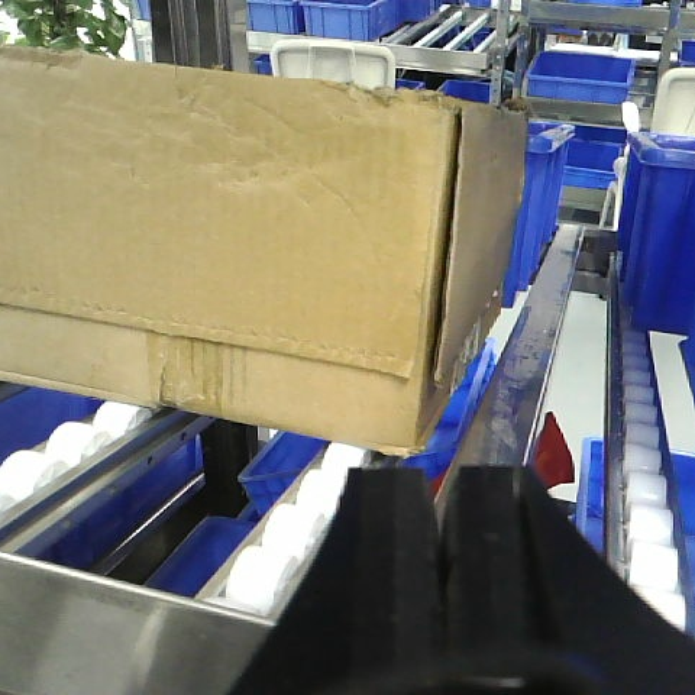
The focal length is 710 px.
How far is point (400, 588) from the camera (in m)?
0.081
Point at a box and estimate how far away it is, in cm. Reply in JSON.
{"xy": [254, 249], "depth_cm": 38.2}
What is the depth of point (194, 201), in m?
0.382
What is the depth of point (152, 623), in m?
0.254
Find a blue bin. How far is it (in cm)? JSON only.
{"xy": [215, 550], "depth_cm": 90.1}
